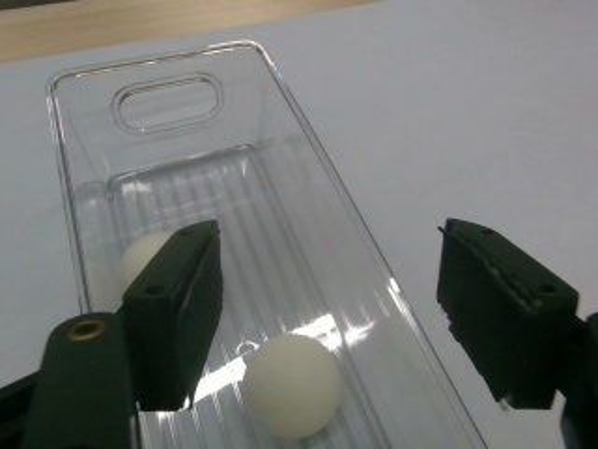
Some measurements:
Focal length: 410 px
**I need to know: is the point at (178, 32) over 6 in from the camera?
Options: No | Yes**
Yes

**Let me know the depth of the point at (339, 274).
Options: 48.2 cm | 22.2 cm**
22.2 cm

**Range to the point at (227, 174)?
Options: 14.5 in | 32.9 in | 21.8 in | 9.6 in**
9.6 in

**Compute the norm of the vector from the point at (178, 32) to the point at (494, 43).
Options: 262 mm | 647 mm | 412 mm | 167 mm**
262 mm

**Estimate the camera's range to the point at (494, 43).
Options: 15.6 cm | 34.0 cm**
34.0 cm

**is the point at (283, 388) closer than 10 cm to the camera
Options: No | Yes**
No

